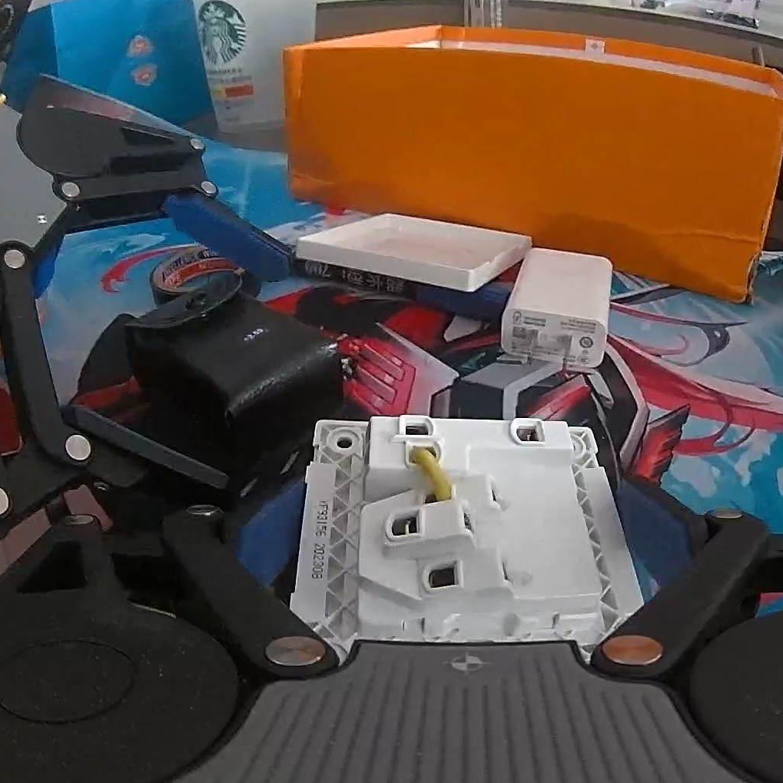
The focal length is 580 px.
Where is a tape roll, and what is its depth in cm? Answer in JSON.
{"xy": [191, 270], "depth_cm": 26.7}
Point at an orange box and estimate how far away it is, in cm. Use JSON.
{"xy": [537, 137], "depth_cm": 26.1}
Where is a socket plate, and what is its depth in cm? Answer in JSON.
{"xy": [460, 529], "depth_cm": 10.4}
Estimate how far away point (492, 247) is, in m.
0.279
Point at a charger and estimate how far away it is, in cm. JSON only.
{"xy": [560, 306], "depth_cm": 20.9}
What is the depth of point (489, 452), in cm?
12.6
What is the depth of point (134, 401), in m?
0.194
